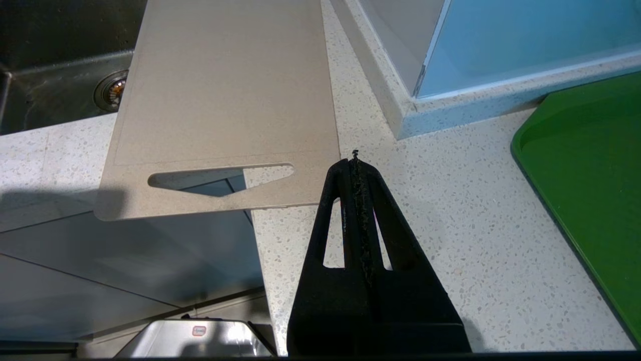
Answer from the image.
The camera is separated from the bench at [450, 226] by 31 cm.
Measured point to point, the tray at [591, 181] and the bench at [450, 226] are 16 cm apart.
Measured from the camera, the tray at [591, 181] is 33 cm away.
The camera sees the spot at [449, 56] at a depth of 27 cm.
